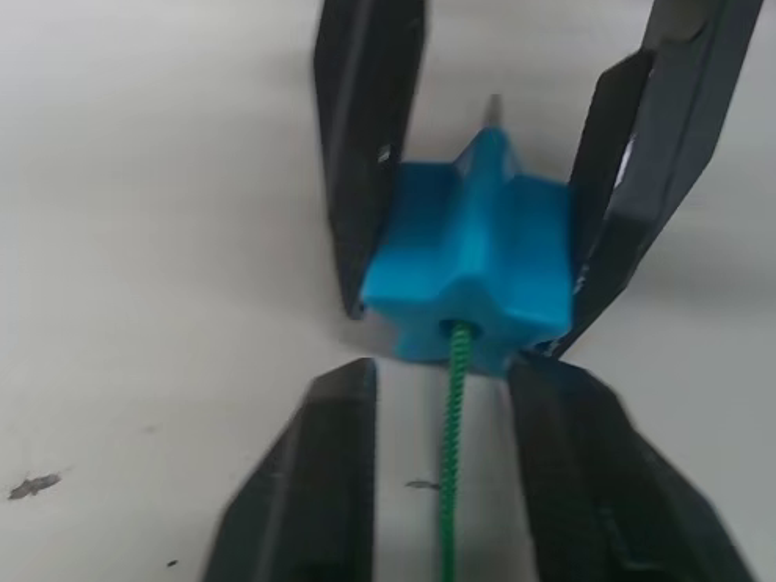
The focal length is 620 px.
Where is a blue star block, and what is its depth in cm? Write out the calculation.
Pixel: (474, 250)
Edges: (377, 250), (568, 250)
Apparent size = 568 - 377 = 191 px
True size ~ 2.9 cm
Distance = focal length * true size / apparent size = 620 * 2.9 / 191 = 9.4 cm
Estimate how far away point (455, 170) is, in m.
0.103
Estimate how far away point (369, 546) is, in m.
0.072
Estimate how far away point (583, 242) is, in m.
0.093
